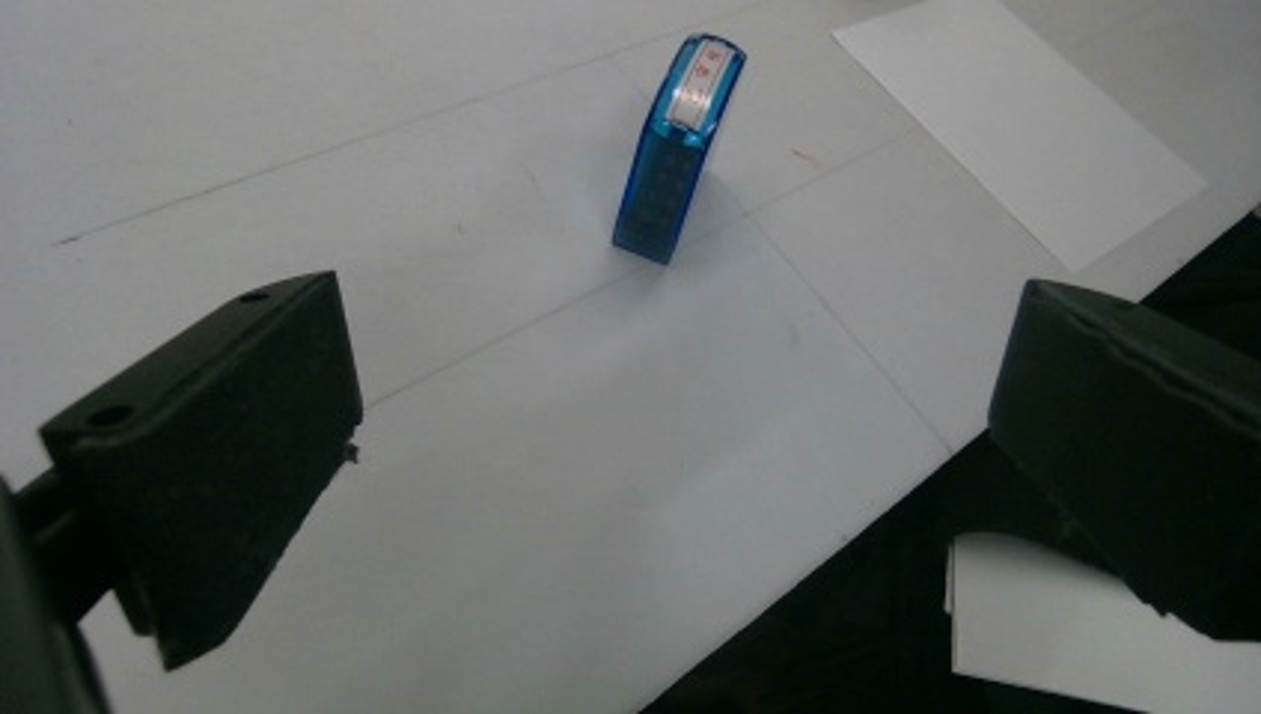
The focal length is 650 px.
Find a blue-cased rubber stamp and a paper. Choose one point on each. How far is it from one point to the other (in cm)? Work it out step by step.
Blue-cased rubber stamp: at (688, 105), depth ≈ 17.6 cm
Paper: at (1054, 147), depth ≈ 28.2 cm
Offset across the image ≈ 17.3 cm
Depth offset = 28.2 - 17.6 = 10.6 cm
Distance = √(offset across the image² + depth offset²) = √(17.3² + 10.6²) = 20.3 cm
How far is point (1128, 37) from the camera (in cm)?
33.1
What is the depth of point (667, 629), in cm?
16.7
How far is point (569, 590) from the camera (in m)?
0.167
